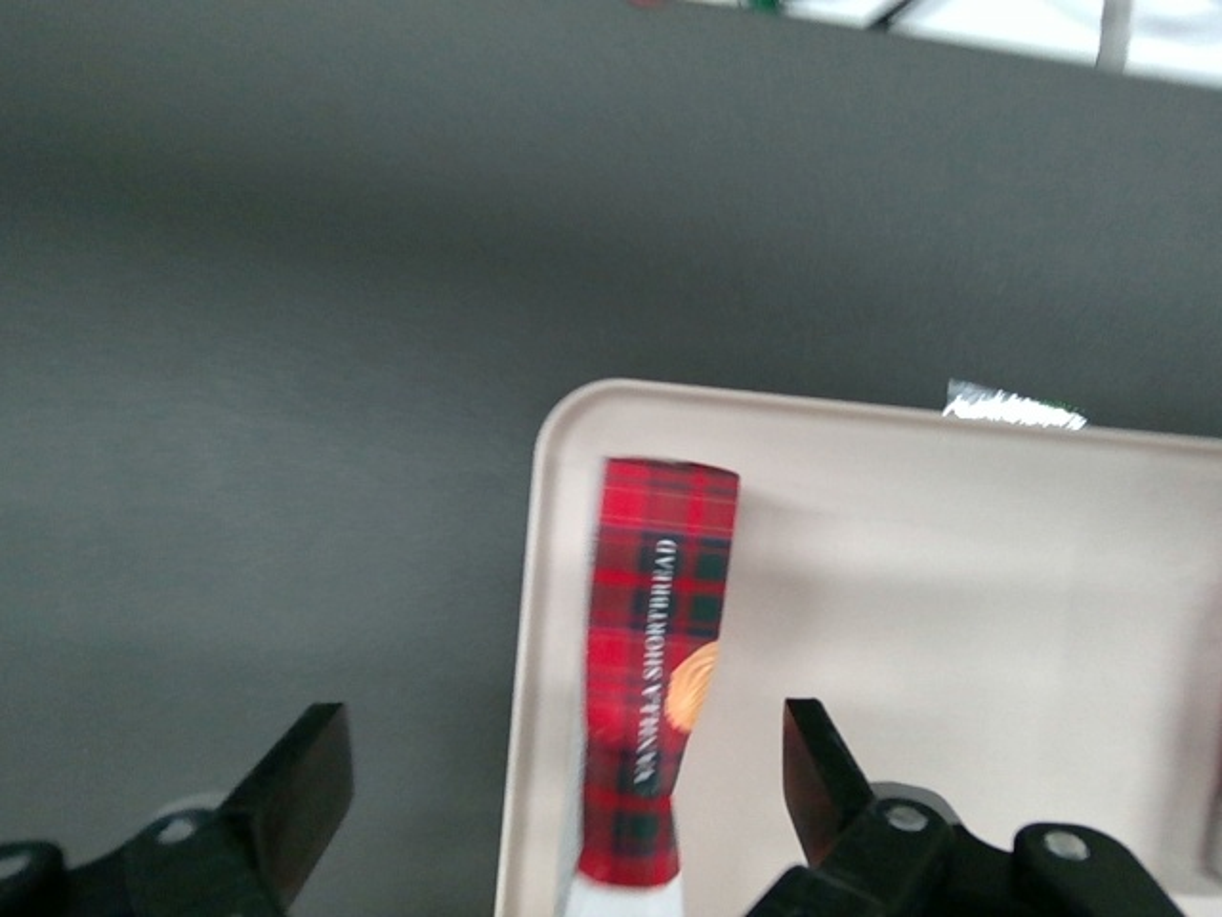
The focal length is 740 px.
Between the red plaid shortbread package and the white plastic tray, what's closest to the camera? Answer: The red plaid shortbread package
